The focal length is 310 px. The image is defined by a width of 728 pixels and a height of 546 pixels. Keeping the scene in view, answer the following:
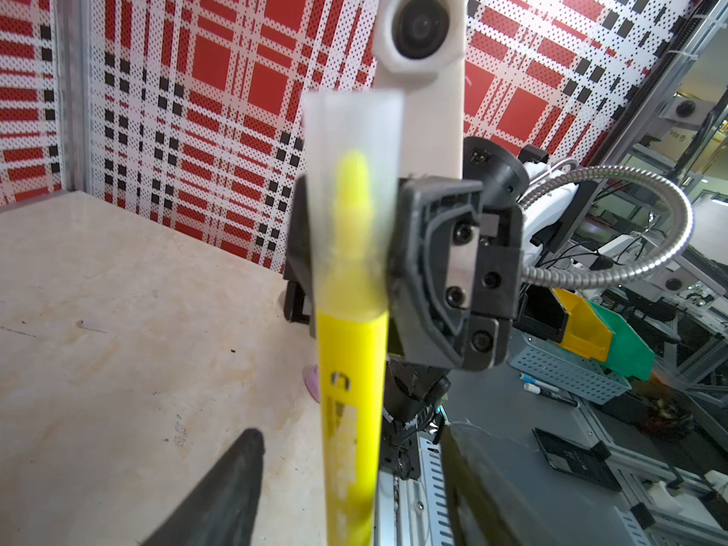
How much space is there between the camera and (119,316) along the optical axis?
17.41 inches

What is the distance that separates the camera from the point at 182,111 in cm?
61.7

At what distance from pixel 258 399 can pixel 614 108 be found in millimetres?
793

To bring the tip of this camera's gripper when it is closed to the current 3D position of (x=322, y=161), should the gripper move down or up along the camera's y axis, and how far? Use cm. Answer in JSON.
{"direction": "up", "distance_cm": 6.5}

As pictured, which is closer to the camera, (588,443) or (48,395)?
(48,395)

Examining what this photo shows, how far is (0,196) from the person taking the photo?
0.538 m

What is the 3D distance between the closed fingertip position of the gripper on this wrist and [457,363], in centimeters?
4.2

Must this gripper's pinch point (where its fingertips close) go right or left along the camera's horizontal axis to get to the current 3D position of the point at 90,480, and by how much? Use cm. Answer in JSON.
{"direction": "left", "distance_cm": 26.4}

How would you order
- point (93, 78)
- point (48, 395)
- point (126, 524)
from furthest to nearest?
1. point (93, 78)
2. point (48, 395)
3. point (126, 524)

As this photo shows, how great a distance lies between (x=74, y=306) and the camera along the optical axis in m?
0.425

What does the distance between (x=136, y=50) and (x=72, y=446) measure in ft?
2.119

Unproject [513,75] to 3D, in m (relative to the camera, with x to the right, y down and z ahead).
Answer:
(0.277, -0.343, 0.579)

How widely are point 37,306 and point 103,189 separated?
407 millimetres

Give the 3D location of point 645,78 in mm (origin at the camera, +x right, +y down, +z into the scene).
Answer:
(511, -331, 578)

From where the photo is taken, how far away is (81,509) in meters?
0.272

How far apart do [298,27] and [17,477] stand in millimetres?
689

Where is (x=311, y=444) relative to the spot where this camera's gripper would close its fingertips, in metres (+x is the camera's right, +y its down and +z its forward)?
(-0.067, 0.167, 0.318)

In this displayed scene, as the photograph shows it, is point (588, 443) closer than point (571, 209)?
No

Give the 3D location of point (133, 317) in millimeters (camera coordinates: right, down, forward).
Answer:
(-351, 63, 451)

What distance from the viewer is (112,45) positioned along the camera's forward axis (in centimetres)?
56.7

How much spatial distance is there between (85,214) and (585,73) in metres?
0.992

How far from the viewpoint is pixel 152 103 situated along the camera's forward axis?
0.611 meters

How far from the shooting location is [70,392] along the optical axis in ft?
1.114

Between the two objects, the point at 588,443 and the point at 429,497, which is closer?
the point at 429,497

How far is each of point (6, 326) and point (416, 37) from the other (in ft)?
1.808

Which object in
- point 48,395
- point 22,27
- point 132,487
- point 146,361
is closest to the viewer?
point 132,487

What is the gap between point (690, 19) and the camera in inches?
20.96
